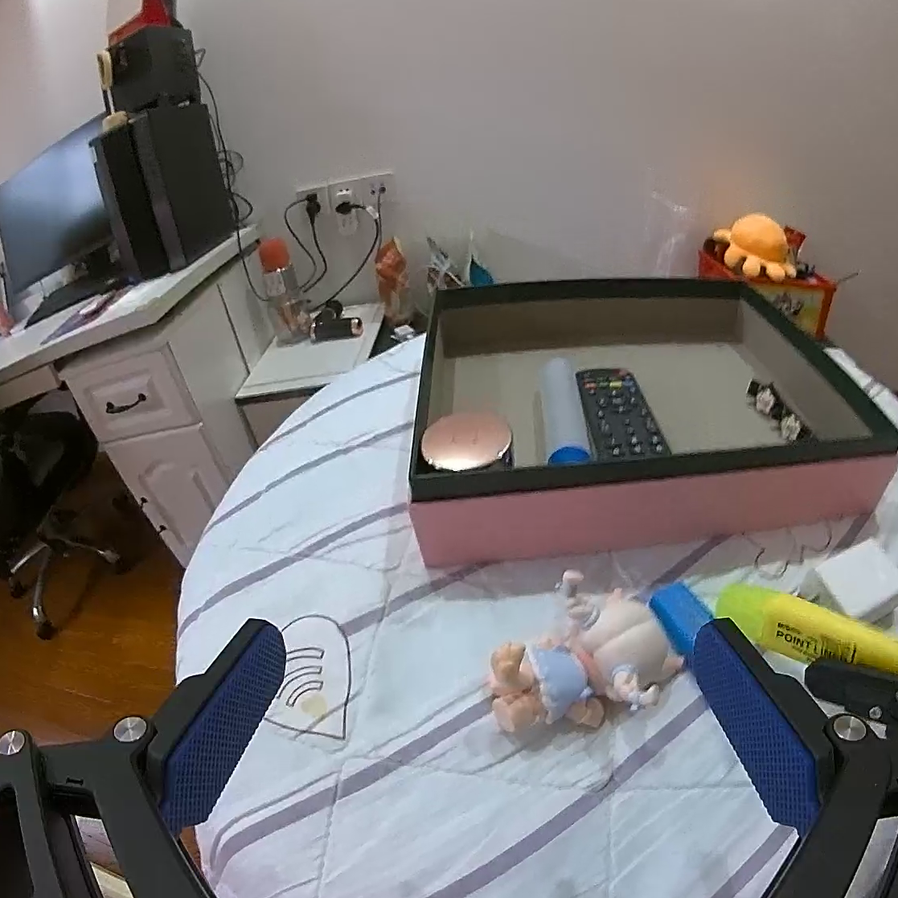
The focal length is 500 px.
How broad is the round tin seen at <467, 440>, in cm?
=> 4.5 centimetres.
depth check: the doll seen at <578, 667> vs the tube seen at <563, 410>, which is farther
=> The tube.
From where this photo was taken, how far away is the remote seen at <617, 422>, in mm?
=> 300 millimetres.
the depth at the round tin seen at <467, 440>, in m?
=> 0.242 metres.
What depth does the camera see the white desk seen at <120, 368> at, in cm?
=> 73.0 centimetres.
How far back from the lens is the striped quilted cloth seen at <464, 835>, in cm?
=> 15.1 centimetres.
